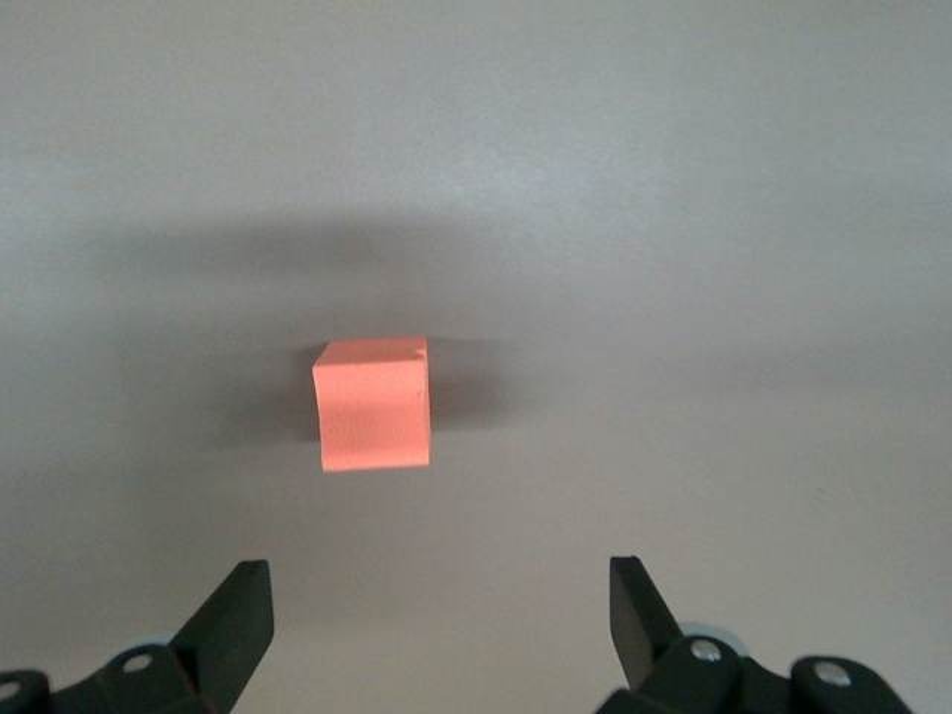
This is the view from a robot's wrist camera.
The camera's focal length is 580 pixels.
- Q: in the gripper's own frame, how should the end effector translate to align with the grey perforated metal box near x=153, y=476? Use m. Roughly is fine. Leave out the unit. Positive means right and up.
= not in this picture
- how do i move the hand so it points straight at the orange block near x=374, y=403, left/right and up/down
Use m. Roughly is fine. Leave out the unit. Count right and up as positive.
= [-0.04, 0.02]
